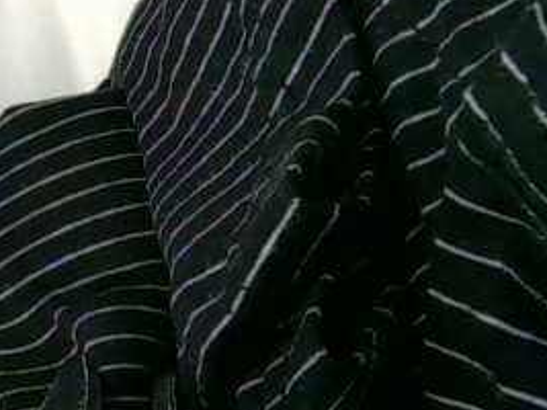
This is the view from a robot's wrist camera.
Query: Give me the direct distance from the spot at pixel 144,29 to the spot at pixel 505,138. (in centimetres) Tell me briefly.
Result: 8.0 cm or so.
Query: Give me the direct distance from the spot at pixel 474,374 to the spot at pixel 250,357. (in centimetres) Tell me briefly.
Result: 2.7 cm or so.
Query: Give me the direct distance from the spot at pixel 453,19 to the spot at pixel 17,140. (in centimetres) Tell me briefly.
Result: 9.1 cm or so.
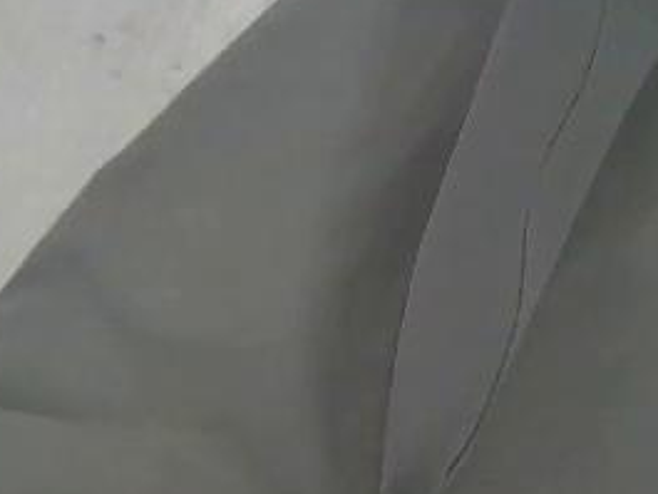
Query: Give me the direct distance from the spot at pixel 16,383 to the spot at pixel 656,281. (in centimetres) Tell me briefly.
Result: 14.0 cm or so.
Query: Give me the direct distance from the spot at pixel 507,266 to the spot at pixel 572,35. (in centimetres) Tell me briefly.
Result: 4.0 cm or so.
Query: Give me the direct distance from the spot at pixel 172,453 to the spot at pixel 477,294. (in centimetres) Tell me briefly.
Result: 7.0 cm or so.
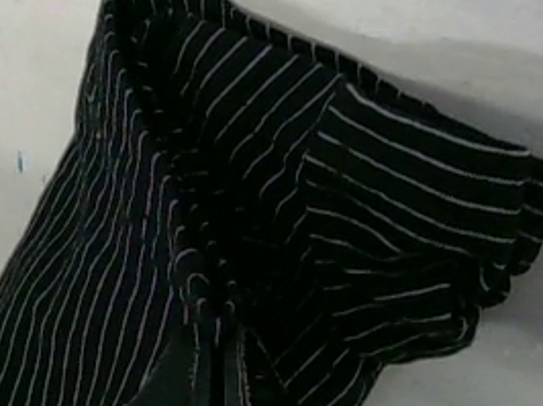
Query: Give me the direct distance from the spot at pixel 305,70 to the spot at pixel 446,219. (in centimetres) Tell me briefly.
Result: 4.2 cm or so.
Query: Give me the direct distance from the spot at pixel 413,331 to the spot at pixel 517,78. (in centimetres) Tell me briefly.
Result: 5.5 cm or so.
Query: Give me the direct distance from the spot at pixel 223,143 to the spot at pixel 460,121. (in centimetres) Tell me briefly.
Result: 5.2 cm or so.
